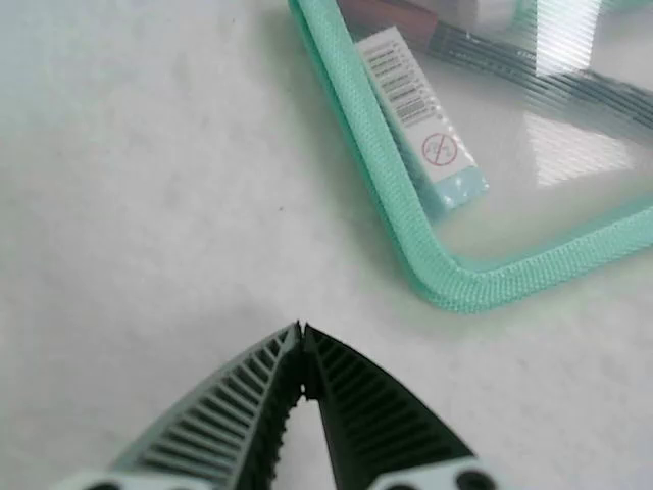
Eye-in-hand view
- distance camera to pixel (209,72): 8 inches.
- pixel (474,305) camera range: 7 inches.
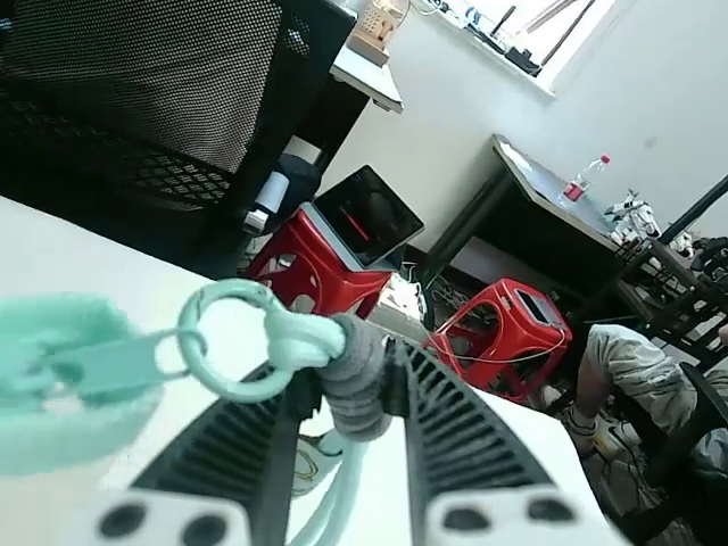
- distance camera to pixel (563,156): 91 inches.
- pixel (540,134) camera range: 89 inches.
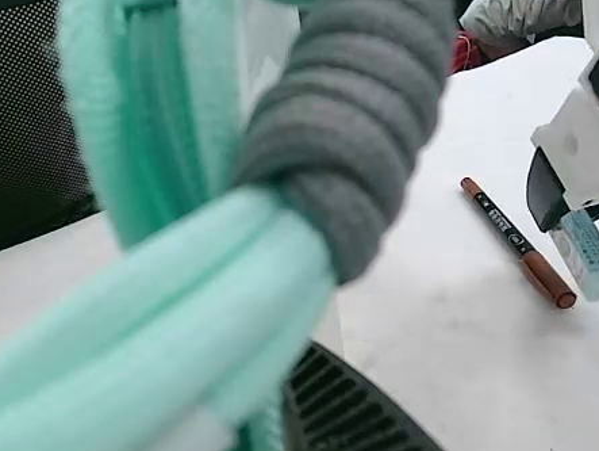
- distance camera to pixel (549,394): 10 inches.
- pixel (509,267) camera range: 12 inches.
